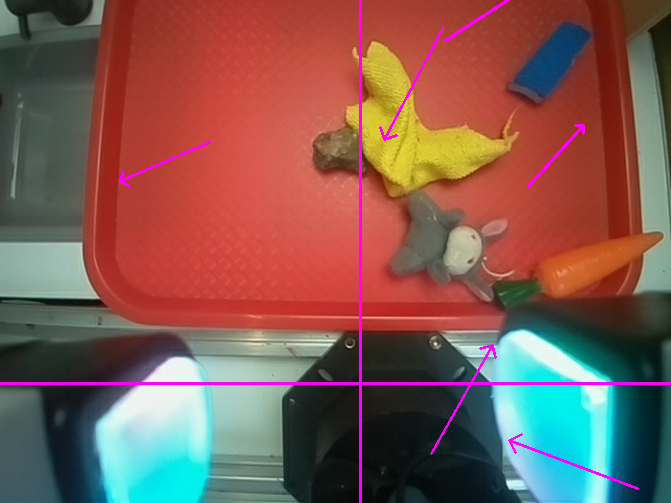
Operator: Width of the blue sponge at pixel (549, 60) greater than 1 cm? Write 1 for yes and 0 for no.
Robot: 1
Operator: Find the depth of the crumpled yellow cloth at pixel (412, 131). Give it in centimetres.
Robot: 27.4
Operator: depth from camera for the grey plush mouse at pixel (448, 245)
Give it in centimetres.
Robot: 26.4
